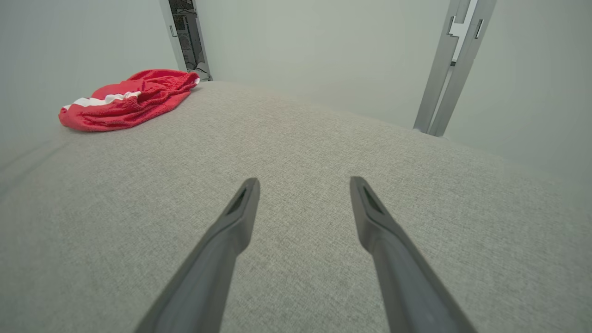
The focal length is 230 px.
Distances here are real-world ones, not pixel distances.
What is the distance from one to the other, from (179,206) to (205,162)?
0.068 m

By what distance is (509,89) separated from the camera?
46.0cm

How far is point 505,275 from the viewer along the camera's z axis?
0.149 meters

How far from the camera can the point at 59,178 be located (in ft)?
0.857

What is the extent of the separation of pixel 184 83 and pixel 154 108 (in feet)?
0.414

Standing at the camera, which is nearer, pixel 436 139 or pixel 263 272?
pixel 263 272

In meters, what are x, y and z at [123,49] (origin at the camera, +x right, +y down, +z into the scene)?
(-0.565, -0.378, 0.724)

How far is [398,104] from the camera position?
627 mm

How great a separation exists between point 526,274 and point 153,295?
0.256 metres

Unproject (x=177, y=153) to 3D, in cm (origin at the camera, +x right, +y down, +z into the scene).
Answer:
(-14.5, -1.4, 28.0)

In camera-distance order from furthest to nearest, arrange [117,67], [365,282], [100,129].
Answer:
1. [117,67]
2. [100,129]
3. [365,282]

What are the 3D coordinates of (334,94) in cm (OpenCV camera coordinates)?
(12.6, -23.0, 74.4)

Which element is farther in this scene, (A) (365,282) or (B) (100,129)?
(B) (100,129)

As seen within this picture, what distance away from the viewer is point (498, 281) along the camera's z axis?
0.146 metres

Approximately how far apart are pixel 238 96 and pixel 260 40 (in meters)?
0.504

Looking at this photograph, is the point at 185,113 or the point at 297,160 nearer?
the point at 297,160

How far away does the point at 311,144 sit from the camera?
0.951 feet

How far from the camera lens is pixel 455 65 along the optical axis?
1.652 ft

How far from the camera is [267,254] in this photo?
0.168 m

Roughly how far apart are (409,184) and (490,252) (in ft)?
0.271

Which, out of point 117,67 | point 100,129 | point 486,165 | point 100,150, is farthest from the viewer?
point 117,67

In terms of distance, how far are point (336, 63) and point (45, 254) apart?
28.34 inches

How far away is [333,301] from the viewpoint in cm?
14.1
